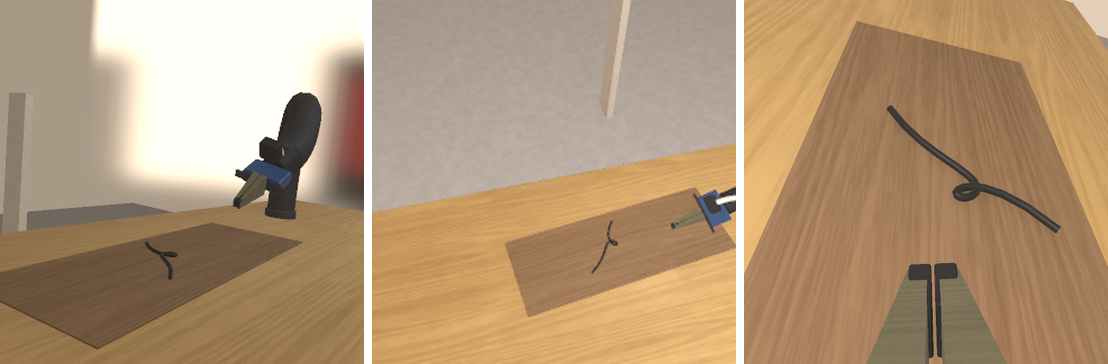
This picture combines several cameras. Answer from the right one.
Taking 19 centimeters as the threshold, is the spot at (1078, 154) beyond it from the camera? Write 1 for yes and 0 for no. 1
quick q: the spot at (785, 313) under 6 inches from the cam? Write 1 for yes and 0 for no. 0
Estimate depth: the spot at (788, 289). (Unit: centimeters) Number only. 19.2
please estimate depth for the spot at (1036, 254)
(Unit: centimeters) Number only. 24.7
